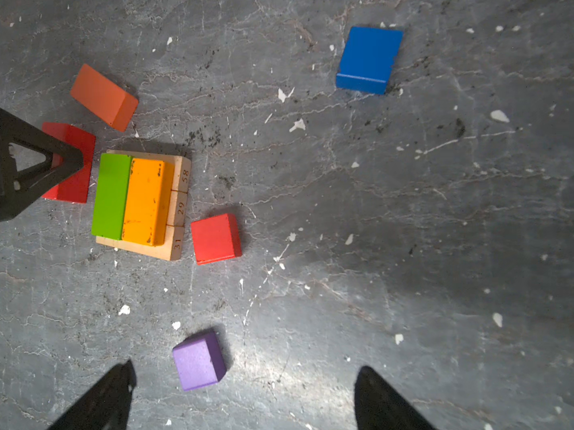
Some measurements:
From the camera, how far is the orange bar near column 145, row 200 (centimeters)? about 18.0 centimeters
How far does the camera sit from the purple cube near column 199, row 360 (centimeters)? about 17.9 centimeters
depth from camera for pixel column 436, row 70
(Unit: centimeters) about 18.2 centimeters
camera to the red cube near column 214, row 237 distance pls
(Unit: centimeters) about 18.4 centimeters
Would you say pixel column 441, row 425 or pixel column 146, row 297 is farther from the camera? pixel column 146, row 297
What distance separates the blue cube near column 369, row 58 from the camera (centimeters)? about 17.3 centimeters
